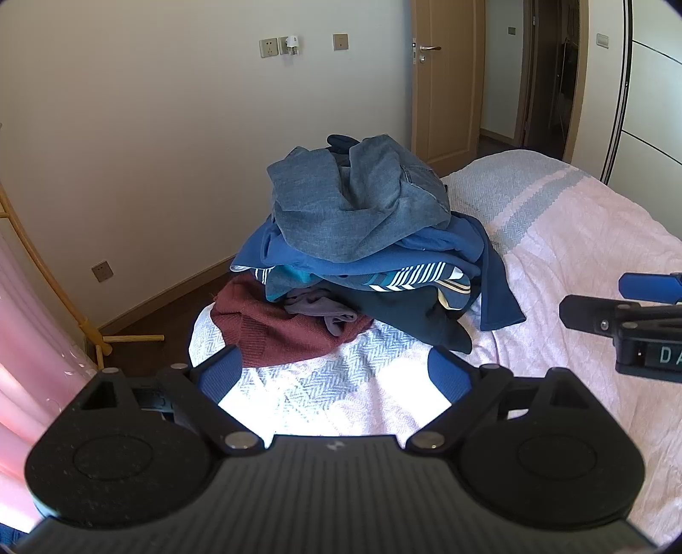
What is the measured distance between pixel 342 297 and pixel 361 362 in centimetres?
11.2

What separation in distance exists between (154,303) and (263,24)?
4.644 feet

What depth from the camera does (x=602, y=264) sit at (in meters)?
0.654

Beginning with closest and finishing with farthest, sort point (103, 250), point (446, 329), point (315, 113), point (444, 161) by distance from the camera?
point (446, 329) → point (103, 250) → point (315, 113) → point (444, 161)

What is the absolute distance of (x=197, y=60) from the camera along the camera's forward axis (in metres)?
0.973

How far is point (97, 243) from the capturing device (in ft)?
3.516

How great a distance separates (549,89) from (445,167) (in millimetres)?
2082

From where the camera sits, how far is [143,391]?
80 millimetres

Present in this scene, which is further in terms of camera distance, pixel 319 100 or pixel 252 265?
pixel 319 100

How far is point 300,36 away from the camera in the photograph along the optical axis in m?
1.158

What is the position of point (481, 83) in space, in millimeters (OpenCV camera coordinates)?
(1066, -1409, 1847)

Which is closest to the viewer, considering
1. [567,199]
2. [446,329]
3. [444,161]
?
[446,329]

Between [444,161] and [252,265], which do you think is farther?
[444,161]

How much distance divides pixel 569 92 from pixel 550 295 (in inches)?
139.70

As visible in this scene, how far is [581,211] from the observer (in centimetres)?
81.6

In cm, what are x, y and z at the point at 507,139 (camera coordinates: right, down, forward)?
(184.5, -144.3, 282.8)

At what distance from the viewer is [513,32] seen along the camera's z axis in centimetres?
206.0

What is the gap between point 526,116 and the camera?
2592 millimetres

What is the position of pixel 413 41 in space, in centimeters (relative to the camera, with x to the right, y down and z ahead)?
(43.4, -132.2, 140.2)

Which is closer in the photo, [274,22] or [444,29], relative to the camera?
[274,22]

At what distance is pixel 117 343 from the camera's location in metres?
1.202

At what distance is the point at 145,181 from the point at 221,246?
1.711 ft

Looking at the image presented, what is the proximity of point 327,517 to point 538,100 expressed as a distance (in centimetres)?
376.2
